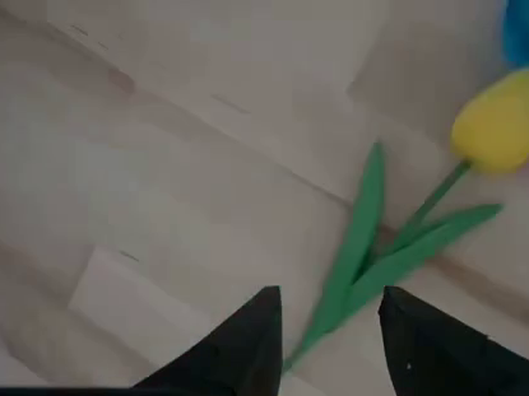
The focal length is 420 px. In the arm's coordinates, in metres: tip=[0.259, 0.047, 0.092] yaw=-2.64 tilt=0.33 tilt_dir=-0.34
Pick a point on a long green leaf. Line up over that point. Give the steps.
Long green leaf: at (366, 212)
Spot straight below the gripper: (362, 246)
Error right in the image ~ 0.001 m
Error up in the image ~ 0.017 m
Image right, in the arm's axes = (cos(yaw), sin(yaw)) = (cos(-2.64), sin(-2.64)) = (-0.877, -0.481)
Image up, in the arm's axes = (-sin(yaw), cos(yaw)) = (0.481, -0.877)
Move = error right * image right + error up * image up = 0.001 * (-0.877, -0.481) + 0.017 * (0.481, -0.877) = (0.007, -0.015) m
New position = tip + move = (0.259, 0.047) + (0.007, -0.015) = (0.266, 0.032) m
Length of the move = sqrt(0.007**2 + (-0.015)**2) = 0.017 m
Lined up to begin with (within 0.02 m)? 0.017 < 0.02, so yes
